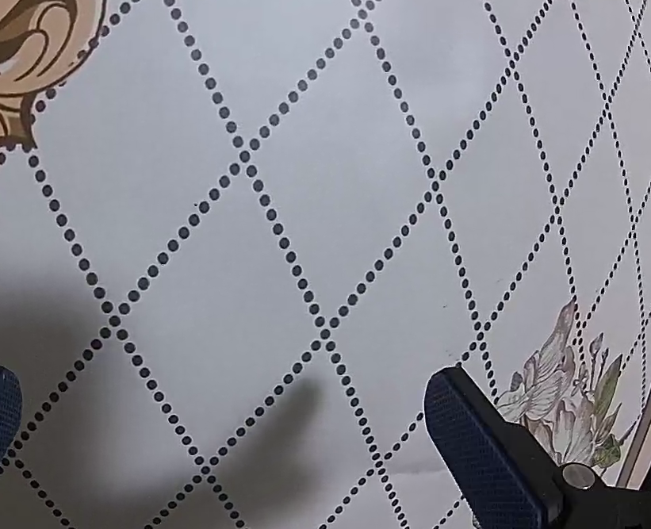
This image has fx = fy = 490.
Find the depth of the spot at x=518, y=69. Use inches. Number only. 7.0
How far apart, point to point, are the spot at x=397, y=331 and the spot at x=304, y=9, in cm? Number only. 11.5
